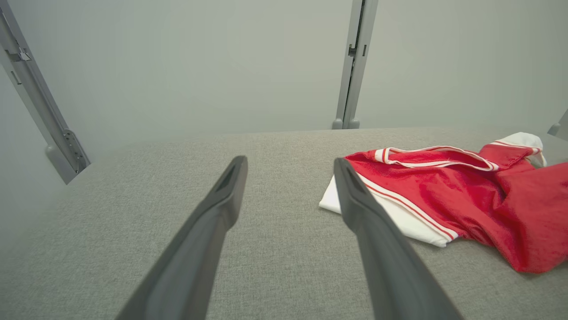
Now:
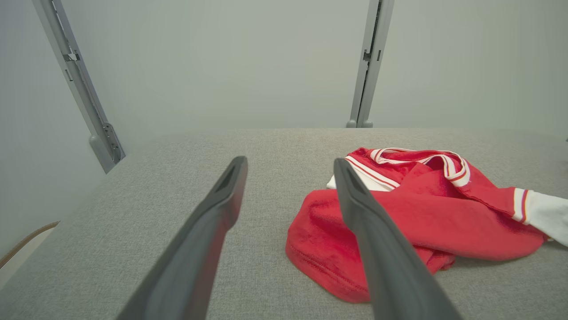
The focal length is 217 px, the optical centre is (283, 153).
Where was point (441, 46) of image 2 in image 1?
[427, 40]
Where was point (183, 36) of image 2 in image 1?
[149, 30]
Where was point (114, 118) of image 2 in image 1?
[75, 123]
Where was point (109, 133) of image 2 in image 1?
[71, 141]
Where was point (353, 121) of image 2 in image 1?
[339, 119]
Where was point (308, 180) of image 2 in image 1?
[295, 198]
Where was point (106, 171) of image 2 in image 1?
[67, 182]
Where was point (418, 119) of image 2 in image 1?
[404, 116]
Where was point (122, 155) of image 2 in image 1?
[87, 164]
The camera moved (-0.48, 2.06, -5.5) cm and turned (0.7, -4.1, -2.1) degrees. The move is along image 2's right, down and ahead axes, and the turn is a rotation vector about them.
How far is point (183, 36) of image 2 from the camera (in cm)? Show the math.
Match in image 1: (149, 30)
Lens distortion: small
Without the rotation = (149, 30) rotated by (-0.7, 4.1, 2.1) degrees = (175, 34)
Parallax in x = 175 - 183 = -8 px, too small to triangulate
Depth by eye ~ 69.9 cm
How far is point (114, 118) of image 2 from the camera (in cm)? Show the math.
Match in image 1: (75, 123)
Lens distortion: too large to triangulate
Depth by eye ~ 84.1 cm
